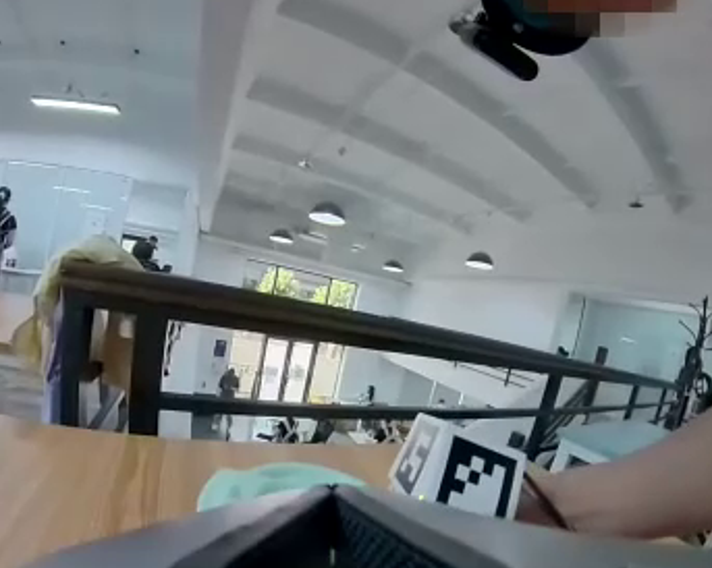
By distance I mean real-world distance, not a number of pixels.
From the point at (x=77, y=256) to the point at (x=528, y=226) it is 665 centimeters.
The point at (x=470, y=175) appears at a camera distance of 518 centimeters.
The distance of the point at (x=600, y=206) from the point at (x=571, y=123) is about 228 centimeters.
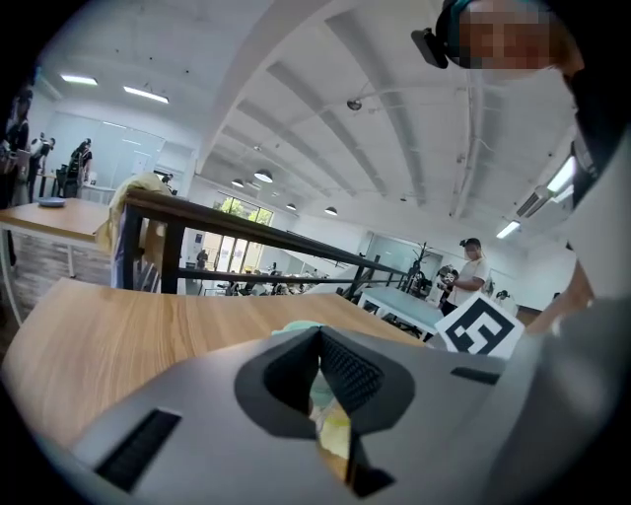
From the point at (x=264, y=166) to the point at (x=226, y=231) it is 614 centimeters.
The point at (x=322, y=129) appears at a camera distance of 301 centimeters.
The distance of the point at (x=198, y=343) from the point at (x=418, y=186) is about 520 centimeters.
